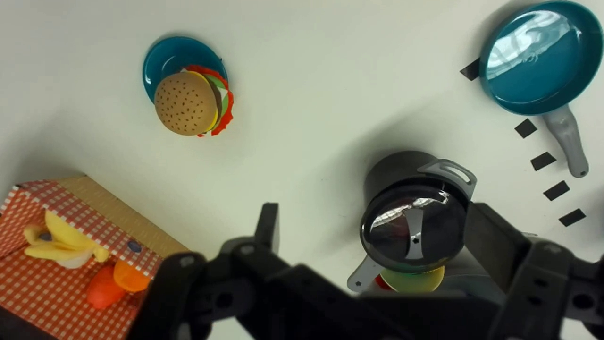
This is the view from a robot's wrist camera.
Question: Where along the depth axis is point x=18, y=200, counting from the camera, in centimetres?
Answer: 38.3

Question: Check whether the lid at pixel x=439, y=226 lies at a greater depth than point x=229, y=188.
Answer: No

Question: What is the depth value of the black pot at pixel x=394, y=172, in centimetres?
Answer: 37.7

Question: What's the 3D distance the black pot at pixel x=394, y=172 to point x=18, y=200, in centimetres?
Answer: 41.5

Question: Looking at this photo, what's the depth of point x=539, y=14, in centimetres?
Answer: 35.7

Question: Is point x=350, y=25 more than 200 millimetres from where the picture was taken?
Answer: Yes

